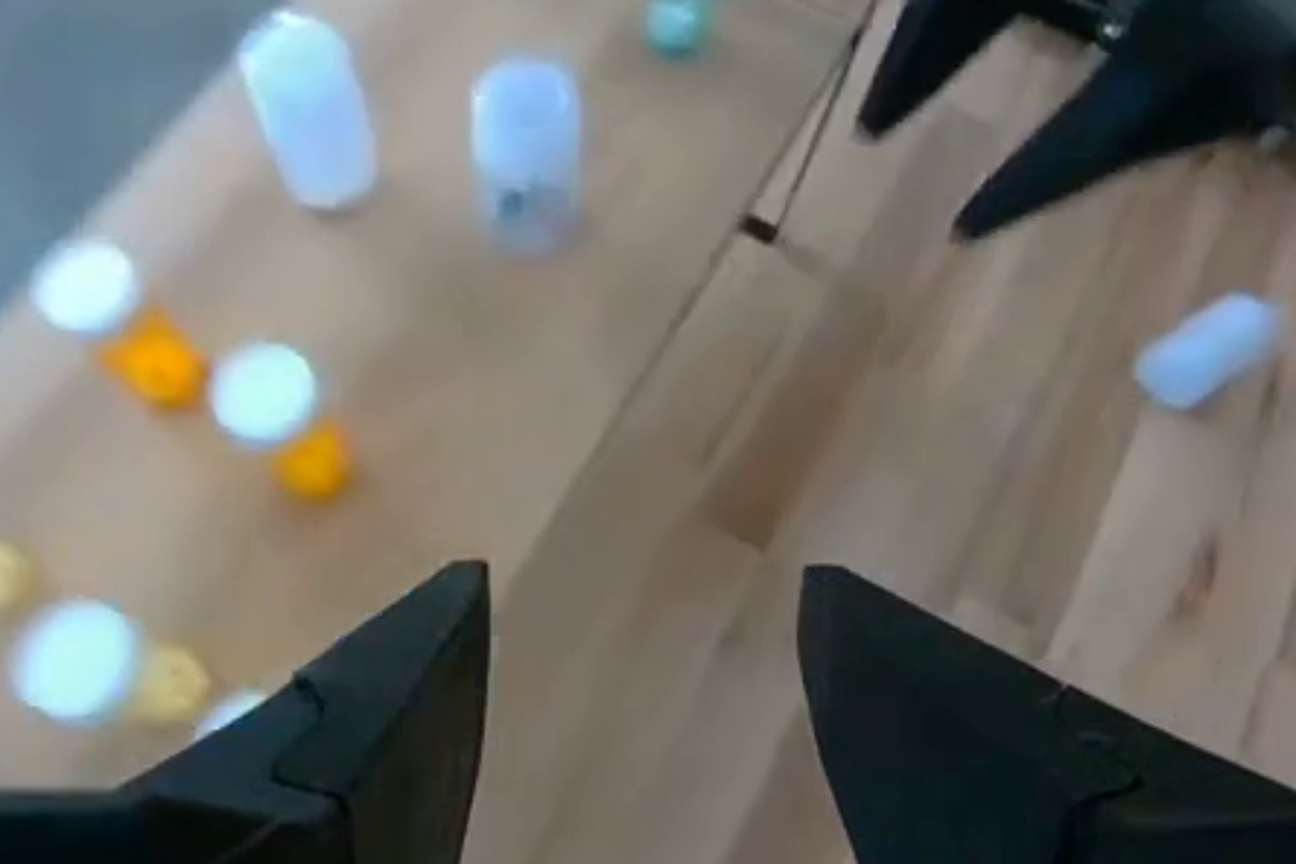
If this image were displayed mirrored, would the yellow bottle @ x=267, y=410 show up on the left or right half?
right
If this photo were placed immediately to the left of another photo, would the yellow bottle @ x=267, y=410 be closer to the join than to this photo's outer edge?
no
